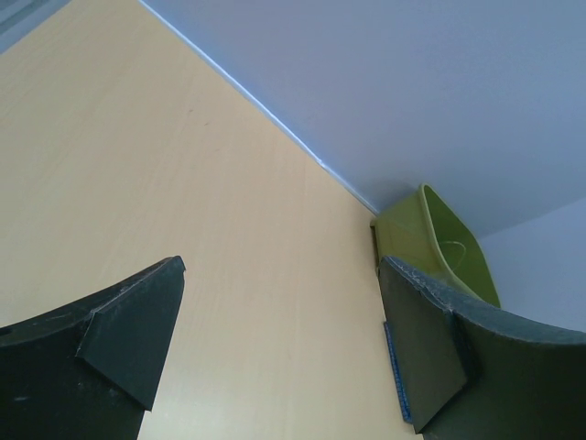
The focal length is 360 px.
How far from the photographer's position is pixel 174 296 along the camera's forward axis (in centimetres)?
14.0

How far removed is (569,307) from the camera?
2.787 feet

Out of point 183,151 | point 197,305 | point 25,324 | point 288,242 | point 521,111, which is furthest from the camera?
point 521,111

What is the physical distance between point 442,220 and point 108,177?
0.890m

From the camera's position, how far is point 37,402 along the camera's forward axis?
6.6 centimetres

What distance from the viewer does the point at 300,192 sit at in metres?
0.738

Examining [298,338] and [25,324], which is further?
[298,338]

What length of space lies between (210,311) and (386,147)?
608 millimetres

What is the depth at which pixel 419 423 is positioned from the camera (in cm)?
10.7

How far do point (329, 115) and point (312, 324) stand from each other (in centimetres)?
47.1

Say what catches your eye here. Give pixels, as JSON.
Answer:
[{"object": "olive-green plastic bin", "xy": [438, 247]}]

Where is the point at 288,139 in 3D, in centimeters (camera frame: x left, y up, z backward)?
(1.5, 18.9, -79.4)

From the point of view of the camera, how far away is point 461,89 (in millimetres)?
738

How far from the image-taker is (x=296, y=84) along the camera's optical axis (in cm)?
76.6

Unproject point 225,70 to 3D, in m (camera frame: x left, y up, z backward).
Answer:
(0.149, 0.329, -0.757)

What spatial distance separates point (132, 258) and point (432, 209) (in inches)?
32.71

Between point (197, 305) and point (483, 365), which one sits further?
point (197, 305)

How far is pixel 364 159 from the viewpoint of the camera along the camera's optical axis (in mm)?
908
